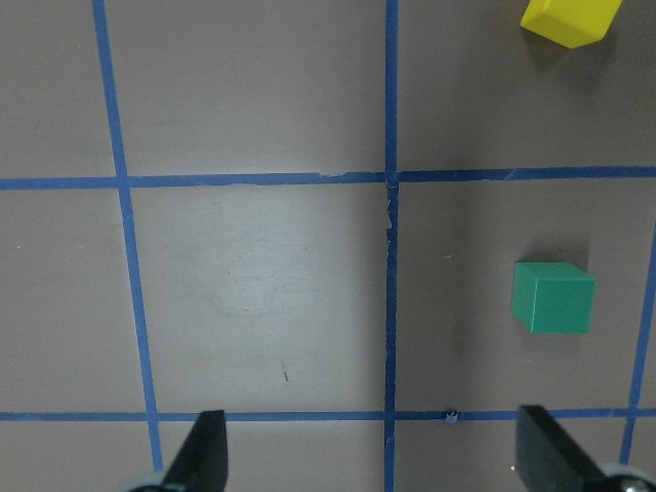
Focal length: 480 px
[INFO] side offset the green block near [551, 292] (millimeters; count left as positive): -167
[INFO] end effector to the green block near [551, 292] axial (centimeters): 23
